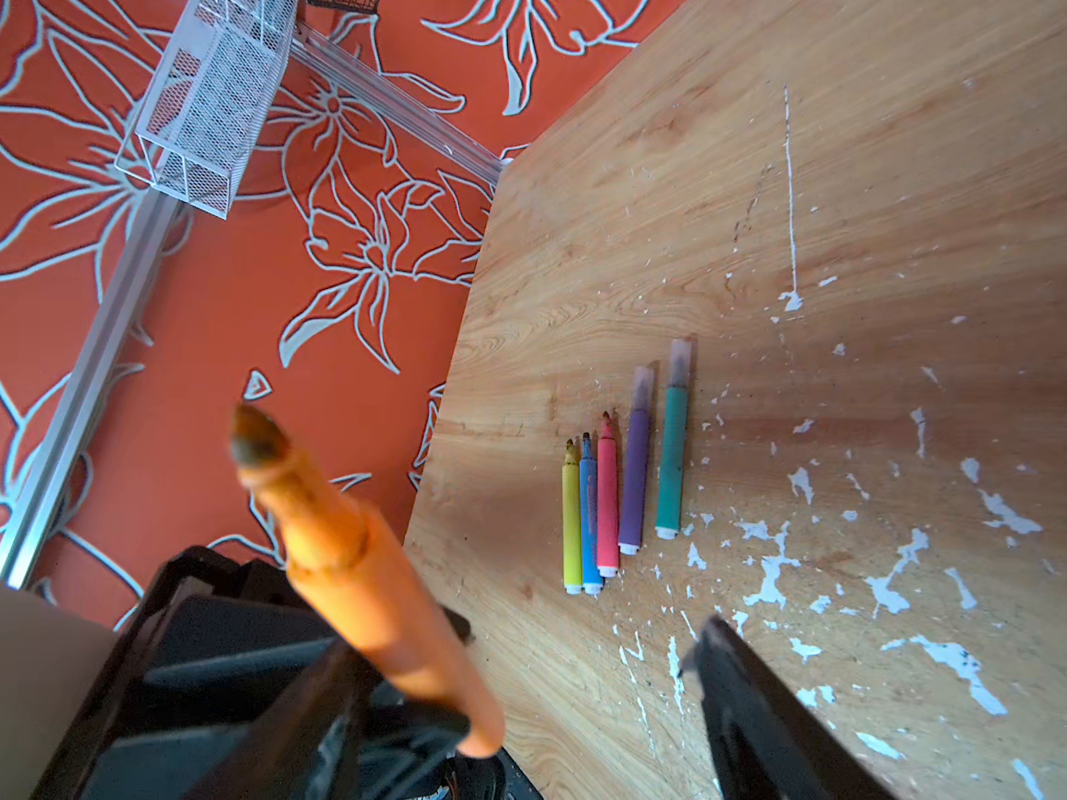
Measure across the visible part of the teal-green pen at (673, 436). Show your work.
Physical size ≈ 13.6 cm
Edge pixels: (666, 539), (680, 339)
Size in the image = √((680 − 666)² + (539 − 339)²) = 200 px
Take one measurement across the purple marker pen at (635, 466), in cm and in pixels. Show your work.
Physical size ≈ 13.5 cm
Edge pixels: (628, 555), (644, 367)
Size in the image = √((644 − 628)² + (555 − 367)²) = 189 px
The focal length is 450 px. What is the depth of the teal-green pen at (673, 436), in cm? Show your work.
Distance = focal length × physical size / size in the image = 450 × 13.6 / 200 = 30.6 cm
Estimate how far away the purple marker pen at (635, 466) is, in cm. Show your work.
Distance = focal length × physical size / size in the image = 450 × 13.5 / 189 = 32.1 cm
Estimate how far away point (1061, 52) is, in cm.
20.9
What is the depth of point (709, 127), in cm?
39.5
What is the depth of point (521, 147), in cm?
79.6
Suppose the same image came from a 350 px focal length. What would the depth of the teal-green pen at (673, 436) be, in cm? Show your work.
Distance = focal length × physical size / size in the image = 350 × 13.6 / 200 = 23.8 cm
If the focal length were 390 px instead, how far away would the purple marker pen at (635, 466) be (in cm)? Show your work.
Distance = focal length × physical size / size in the image = 390 × 13.5 / 189 = 27.9 cm
